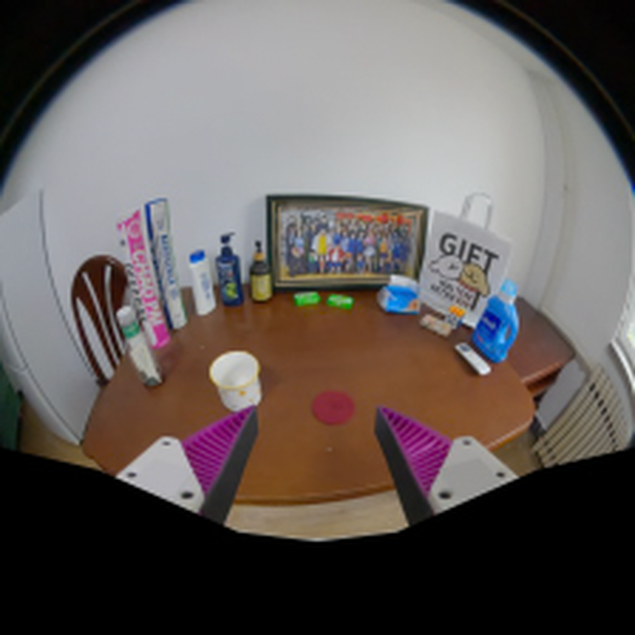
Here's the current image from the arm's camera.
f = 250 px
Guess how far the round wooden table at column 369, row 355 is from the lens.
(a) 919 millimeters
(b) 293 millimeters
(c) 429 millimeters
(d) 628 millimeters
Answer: d
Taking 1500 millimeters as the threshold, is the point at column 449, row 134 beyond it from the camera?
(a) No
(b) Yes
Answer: a
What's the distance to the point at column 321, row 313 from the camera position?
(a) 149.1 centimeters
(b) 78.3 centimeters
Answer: b
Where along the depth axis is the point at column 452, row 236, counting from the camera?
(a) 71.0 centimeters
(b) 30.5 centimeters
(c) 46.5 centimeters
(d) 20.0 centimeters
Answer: a
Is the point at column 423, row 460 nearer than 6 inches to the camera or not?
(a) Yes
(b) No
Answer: a
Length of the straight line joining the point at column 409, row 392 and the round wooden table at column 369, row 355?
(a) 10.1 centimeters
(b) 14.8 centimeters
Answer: b
